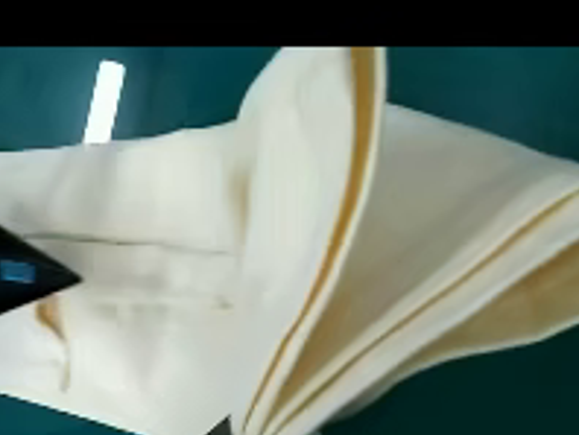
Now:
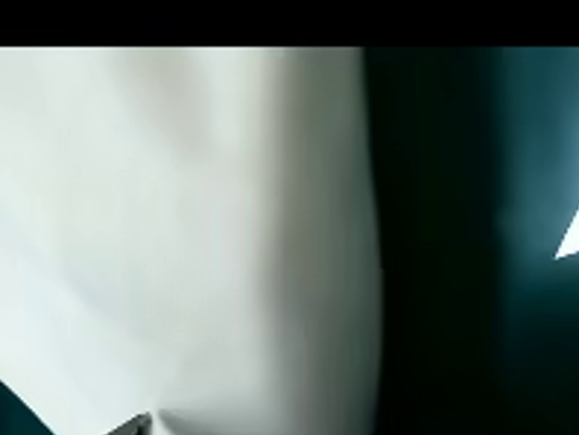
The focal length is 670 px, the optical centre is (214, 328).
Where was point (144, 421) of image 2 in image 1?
on the gripper
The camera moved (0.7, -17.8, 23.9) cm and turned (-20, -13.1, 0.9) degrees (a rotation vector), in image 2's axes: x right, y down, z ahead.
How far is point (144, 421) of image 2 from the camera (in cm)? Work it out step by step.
Match in image 1: it moves with the camera, so can't triangulate
Depth by eye ≈ 16.3 cm
